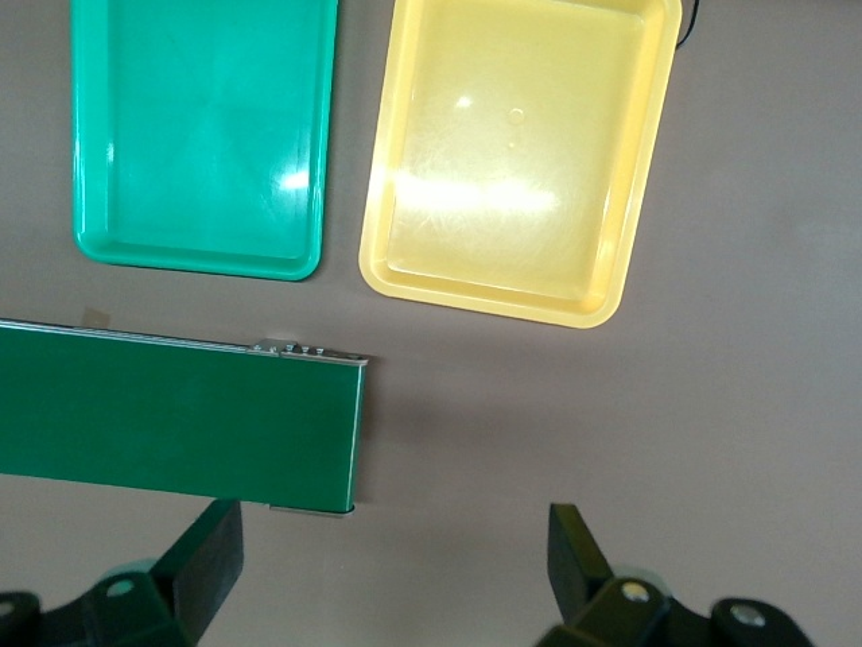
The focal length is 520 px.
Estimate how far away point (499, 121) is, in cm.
52.2
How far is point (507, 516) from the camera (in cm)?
58.5
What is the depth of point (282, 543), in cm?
59.6
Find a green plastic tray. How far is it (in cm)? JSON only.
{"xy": [202, 95], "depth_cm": 52.4}
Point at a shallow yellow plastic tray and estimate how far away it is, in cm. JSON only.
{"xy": [521, 104], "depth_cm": 51.9}
